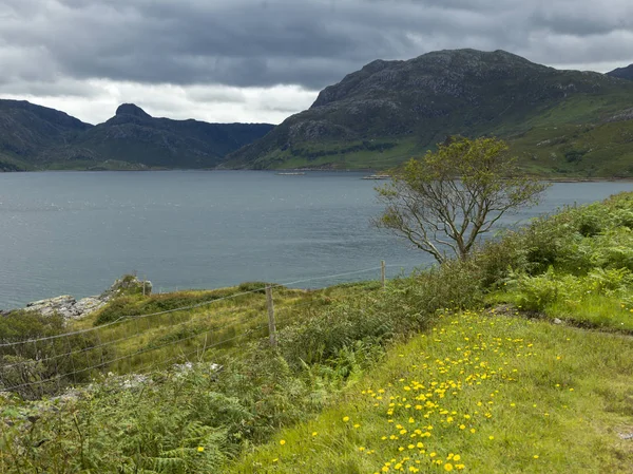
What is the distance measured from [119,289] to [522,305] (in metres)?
41.1

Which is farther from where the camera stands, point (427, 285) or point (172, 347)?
point (172, 347)

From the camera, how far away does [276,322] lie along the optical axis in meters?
24.5

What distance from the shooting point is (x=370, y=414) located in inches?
285

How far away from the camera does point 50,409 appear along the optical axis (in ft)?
23.3

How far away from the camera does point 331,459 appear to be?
6.09m

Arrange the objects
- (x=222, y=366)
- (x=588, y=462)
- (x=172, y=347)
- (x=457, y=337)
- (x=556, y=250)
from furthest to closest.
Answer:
(x=172, y=347) → (x=556, y=250) → (x=222, y=366) → (x=457, y=337) → (x=588, y=462)

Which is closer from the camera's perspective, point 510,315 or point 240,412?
point 240,412

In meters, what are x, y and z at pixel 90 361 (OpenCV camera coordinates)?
(-10.77, 5.92, 21.50)

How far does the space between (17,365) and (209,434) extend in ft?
45.2

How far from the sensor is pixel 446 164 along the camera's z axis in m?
31.3

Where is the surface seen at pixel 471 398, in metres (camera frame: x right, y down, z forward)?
(2.52, 2.63, 7.36)

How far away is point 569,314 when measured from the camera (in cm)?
1198

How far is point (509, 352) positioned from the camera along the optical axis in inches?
374

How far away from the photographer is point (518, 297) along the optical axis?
13055mm

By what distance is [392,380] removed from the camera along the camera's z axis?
8.59 meters

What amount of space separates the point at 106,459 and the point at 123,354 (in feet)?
65.0

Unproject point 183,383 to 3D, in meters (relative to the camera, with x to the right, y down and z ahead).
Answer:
(-2.57, 2.83, 8.71)

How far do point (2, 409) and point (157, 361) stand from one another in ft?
53.4

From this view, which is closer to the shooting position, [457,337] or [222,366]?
[457,337]

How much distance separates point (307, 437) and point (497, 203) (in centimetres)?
2846

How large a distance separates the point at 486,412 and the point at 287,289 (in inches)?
1531

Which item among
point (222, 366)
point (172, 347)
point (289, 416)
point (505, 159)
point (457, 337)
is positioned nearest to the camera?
point (289, 416)
